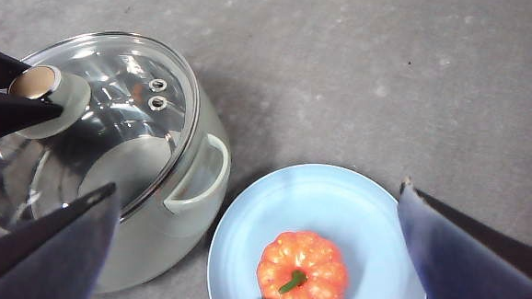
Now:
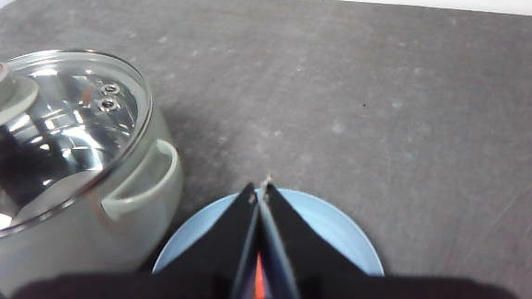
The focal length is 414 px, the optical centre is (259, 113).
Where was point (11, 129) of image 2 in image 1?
hidden
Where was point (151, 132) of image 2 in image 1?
[200, 126]
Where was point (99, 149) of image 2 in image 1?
[150, 122]
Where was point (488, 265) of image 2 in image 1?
[526, 239]
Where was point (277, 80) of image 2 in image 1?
[317, 34]
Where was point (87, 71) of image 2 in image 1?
[131, 53]
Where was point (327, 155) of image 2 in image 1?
[369, 121]
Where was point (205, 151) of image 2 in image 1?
[248, 117]
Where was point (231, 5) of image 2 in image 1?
out of view
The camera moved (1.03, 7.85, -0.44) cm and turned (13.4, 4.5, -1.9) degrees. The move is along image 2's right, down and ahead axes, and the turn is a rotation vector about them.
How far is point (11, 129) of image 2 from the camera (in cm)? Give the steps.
In image 1: hidden, so can't triangulate
Estimated depth ≈ 41.9 cm
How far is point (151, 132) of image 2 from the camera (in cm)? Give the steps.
In image 1: (200, 126)
Lens distortion: small
With the camera's turn undone = (200, 126) rotated by (-13.4, -4.5, 1.9) degrees = (161, 224)
Disparity in y = 224 - 132 = 92 px
Pixels from centre = 224 - 113 = 111 px
Depth = (focal length × move down - pixels from centre × move ahead) / disparity = (414 × 7.85 - 111 × (-0.44)) / 92 = (3249.9 - (-48.84)) / 92 = 3298.74 / 92 = 35.9 cm
